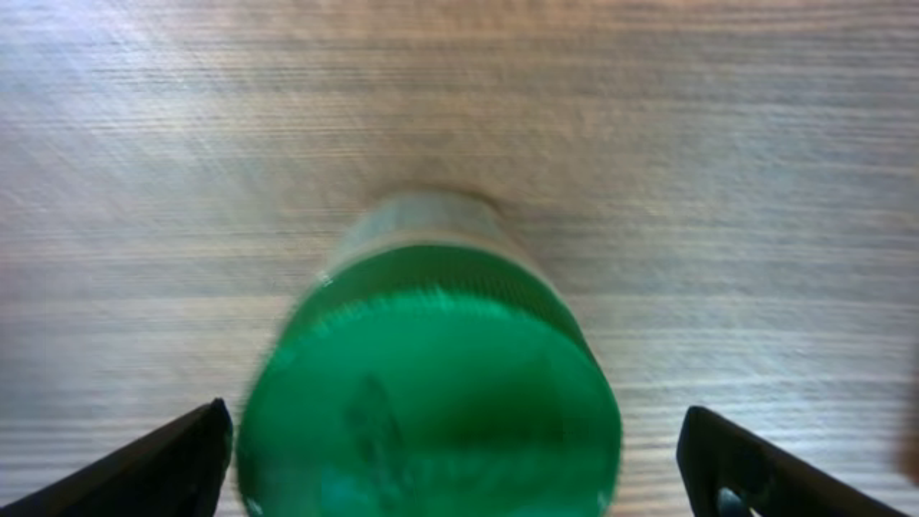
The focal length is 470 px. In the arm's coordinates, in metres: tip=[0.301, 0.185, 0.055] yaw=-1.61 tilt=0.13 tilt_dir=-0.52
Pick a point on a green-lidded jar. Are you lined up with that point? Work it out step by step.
Green-lidded jar: pixel (432, 411)
Spot straight below the gripper: (453, 428)
Gap right in the picture ≈ -0.005 m
Gap up in the picture ≈ 0.018 m
Picture right, in the arm's axes = (cos(yaw), sin(yaw)) = (cos(-1.61), sin(-1.61)) = (-0.039, -0.999)
Picture up, in the arm's axes = (-sin(yaw), cos(yaw)) = (0.999, -0.039)
Move = gap right * picture right + gap up * picture up = -0.005 * (-0.039, -0.999) + 0.018 * (0.999, -0.039) = (0.018, 0.004) m
Target = tip + move = (0.301, 0.185) + (0.018, 0.004) = (0.319, 0.189) m
Distance to move = sqrt(0.018^2 + 0.004^2) = 0.018 m
Lined up (within 0.02 m)? 0.018 < 0.02, so yes
